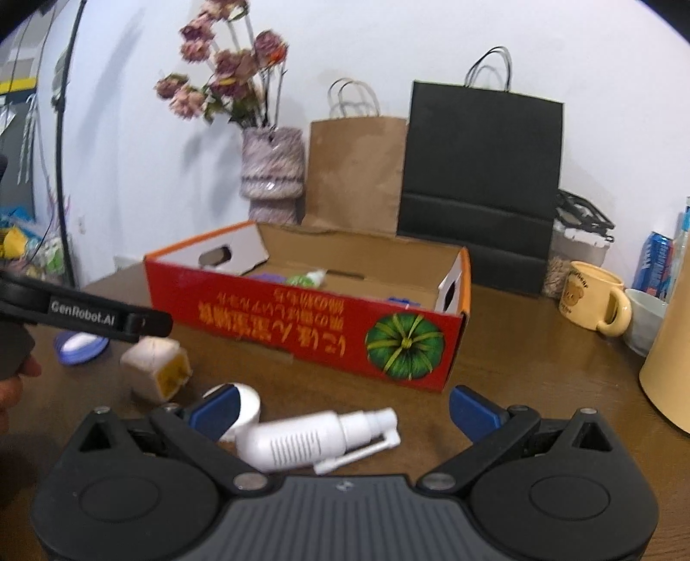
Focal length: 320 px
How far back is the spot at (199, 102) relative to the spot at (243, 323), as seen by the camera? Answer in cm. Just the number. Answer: 19.6
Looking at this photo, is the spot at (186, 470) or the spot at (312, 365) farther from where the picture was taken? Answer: spot at (312, 365)
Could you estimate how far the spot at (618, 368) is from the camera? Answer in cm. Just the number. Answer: 27.3
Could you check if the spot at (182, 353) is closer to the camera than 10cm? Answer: no
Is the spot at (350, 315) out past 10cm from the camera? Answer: yes
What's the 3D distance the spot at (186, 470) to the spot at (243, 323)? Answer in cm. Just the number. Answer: 23.4
